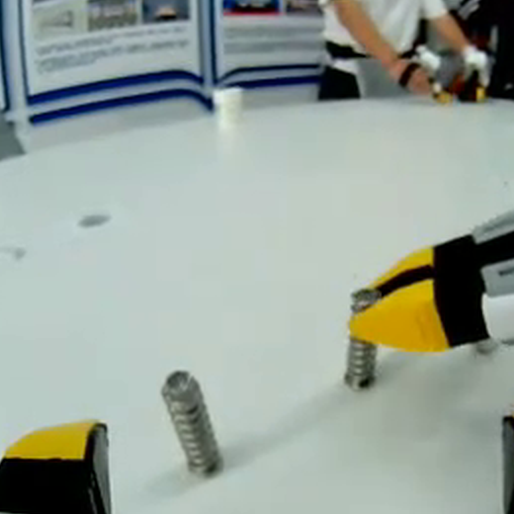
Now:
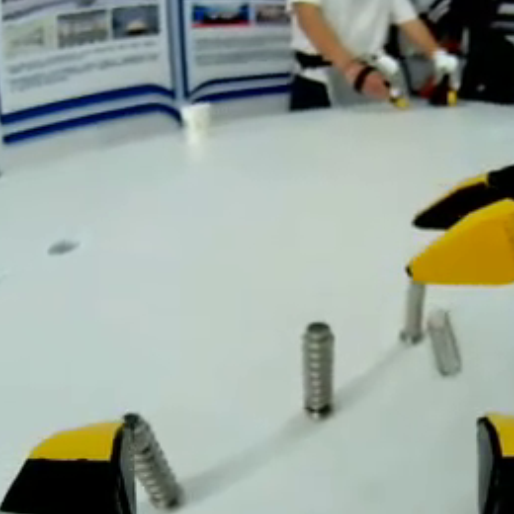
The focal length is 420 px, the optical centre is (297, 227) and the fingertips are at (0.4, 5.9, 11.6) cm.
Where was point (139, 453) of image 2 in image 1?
[185, 414]
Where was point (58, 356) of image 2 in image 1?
[87, 326]
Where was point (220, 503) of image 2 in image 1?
[255, 472]
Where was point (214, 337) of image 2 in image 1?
[250, 309]
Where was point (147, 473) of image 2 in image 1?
[190, 435]
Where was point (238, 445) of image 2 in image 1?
[275, 413]
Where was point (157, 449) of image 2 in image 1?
[203, 411]
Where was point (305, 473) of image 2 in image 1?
[340, 447]
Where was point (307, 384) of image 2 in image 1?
[350, 355]
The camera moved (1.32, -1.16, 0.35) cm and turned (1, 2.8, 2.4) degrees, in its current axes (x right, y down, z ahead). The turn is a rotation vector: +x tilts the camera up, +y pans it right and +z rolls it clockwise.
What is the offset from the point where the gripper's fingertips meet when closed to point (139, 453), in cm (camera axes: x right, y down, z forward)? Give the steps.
Match in image 1: (185, 414)
Lens distortion: too large to triangulate
Estimated depth ≈ 14.1 cm
Right of the camera ≈ -6.3 cm
Down from the camera ≈ 9.0 cm
From the fingertips = (right, down, depth) - fingertips = (-6.3, 9.0, 14.1) - (0.4, 5.9, 11.6) = (-6.7, 3.1, 2.5) cm
If I closed now, would that point be between the fingertips? no
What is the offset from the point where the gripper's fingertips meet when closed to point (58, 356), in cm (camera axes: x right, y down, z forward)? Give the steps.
Match in image 1: (87, 326)
Lens distortion: too large to triangulate
Estimated depth ≈ 25.7 cm
Right of the camera ≈ -17.3 cm
Down from the camera ≈ 9.3 cm
From the fingertips = (right, down, depth) - fingertips = (-17.3, 9.3, 25.7) - (0.4, 5.9, 11.6) = (-17.7, 3.4, 14.1) cm
If I closed now, would that point be between the fingertips? no
